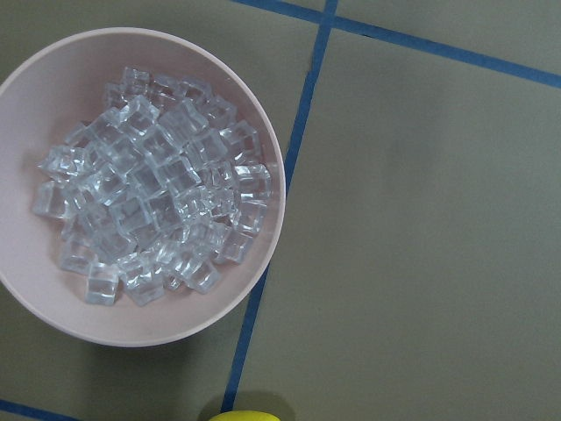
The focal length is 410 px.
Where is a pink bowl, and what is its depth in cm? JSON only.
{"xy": [53, 91], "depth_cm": 28.0}
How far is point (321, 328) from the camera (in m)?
0.360
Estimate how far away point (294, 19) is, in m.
0.341
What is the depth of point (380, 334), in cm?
36.0
